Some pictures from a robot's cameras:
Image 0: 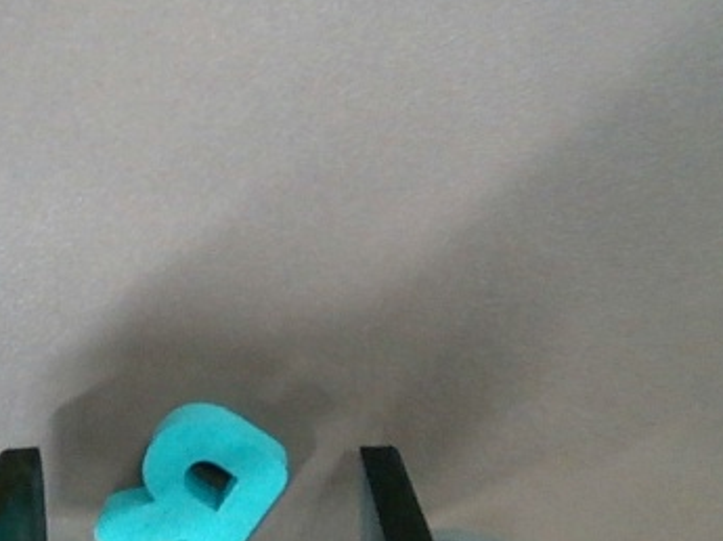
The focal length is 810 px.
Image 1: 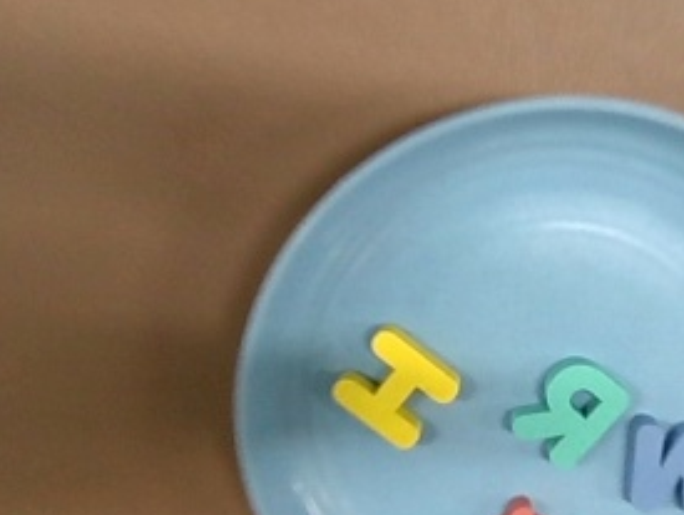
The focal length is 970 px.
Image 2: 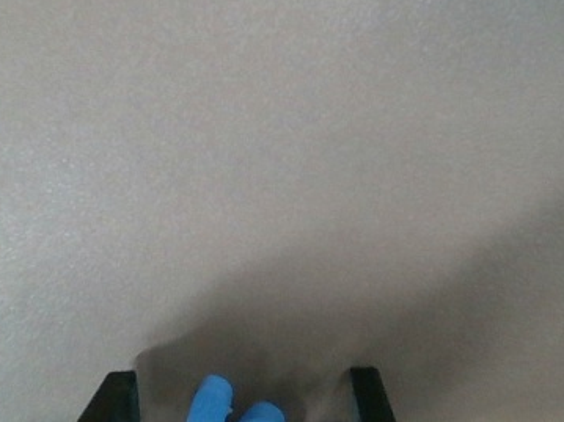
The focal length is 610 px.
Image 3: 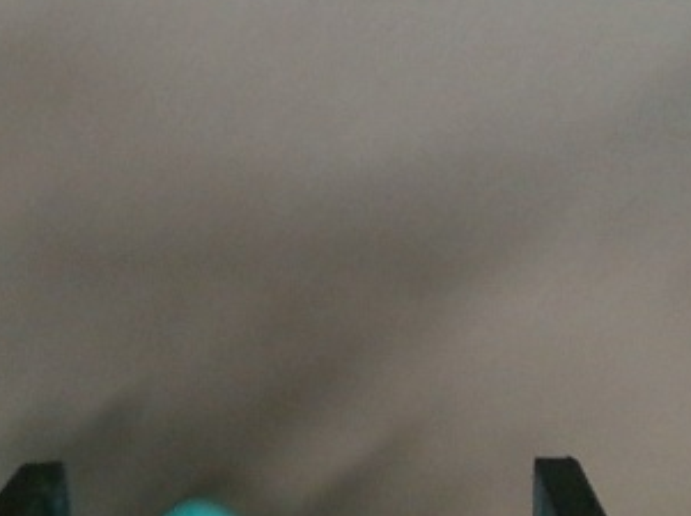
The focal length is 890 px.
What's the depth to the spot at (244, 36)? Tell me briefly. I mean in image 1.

29.6 cm.

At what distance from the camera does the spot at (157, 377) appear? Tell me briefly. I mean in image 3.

Depth: 24.6 cm.

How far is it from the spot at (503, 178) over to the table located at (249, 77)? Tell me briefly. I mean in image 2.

Best guess: 6.6 cm.

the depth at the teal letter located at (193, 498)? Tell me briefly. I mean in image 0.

About 15.5 cm.

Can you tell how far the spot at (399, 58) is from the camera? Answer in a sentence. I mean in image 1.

The camera is 29.2 cm from the spot at (399, 58).

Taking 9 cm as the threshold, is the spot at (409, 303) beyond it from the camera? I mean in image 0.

yes

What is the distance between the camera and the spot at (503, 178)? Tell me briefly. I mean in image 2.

14.6 cm, roughly.

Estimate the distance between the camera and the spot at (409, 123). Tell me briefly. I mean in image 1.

Close to 29.6 cm.

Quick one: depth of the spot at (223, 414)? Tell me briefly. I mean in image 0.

Somewhere near 15.7 cm.

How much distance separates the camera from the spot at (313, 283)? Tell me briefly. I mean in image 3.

23.7 cm or so.

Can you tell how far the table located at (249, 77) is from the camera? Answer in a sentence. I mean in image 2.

The camera is 14.9 cm from the table located at (249, 77).

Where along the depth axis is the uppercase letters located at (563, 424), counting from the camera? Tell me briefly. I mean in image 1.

29.9 cm.

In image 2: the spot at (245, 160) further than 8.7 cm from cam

yes

